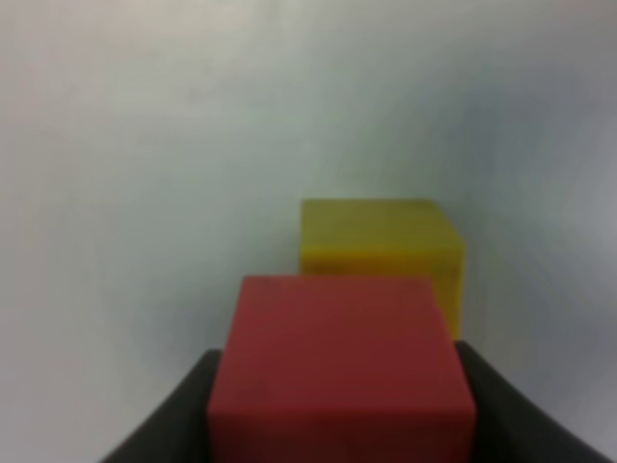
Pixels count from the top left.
Q: Along the viewing direction, how far away is the surface at (95,405)?
A: 9.4cm.
Q: Along the viewing direction, how far away is the surface at (533,119)?
A: 16.9cm.
Q: How far is the surface at (88,249) from where the picture was taken?
A: 17.6cm.
Q: Camera-to-surface at (376,420) range?
A: 10.5cm.
Q: Estimate how far the surface at (264,213) lies from the surface at (40,120) in the physical scene.
A: 6.7cm.
Q: How far off is the surface at (424,103) from whoever took this picture?
A: 16.7cm.
Q: Checking: how far is the surface at (40,120) from my camera right now?
A: 16.4cm.
